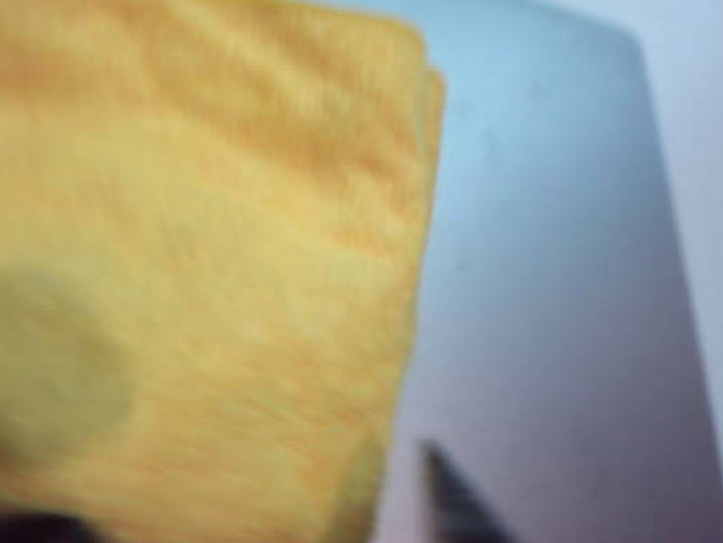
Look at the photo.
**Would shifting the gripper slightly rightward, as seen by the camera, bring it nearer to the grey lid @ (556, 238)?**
yes

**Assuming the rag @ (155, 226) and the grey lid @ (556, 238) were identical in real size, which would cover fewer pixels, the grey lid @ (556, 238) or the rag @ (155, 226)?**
the grey lid

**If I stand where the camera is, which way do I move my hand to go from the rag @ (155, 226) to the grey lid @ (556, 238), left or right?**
right

